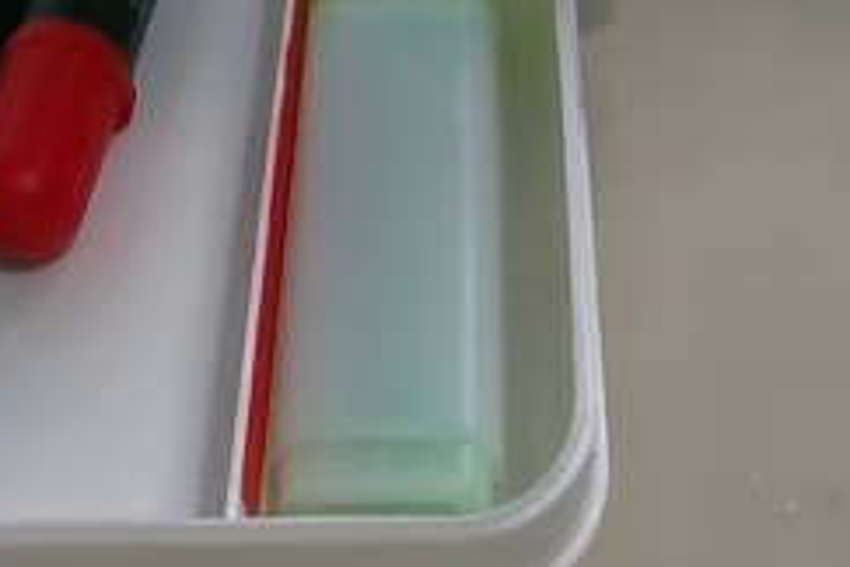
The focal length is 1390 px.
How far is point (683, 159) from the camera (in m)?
0.193
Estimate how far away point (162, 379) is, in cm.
17.4
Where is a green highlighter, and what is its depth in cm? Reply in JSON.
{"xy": [390, 362], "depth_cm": 15.5}
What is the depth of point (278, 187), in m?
0.177
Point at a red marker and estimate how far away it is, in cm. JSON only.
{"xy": [61, 99], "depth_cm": 18.4}
